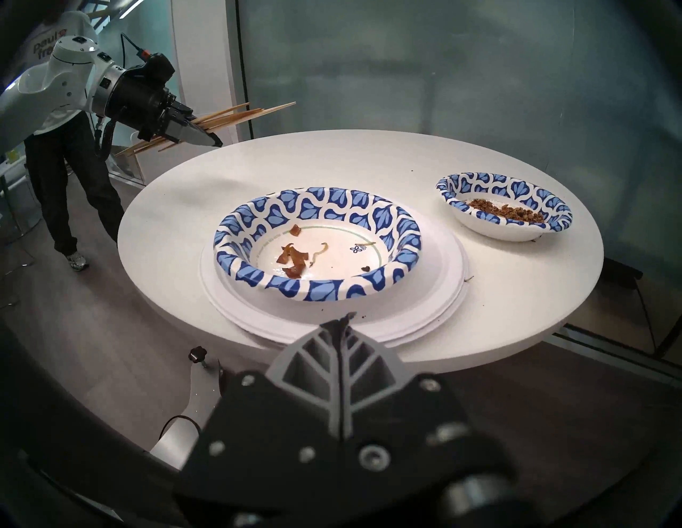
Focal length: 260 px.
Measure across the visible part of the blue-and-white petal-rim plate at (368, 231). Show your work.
Physical span ≈ 16.7 cm
Edges: (213, 246), (421, 241)
Apparent span = √((421 − 213)² + (246 − 241)²) = 208 px
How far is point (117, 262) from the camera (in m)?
1.54
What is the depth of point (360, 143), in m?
0.72
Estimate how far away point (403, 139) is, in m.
0.77
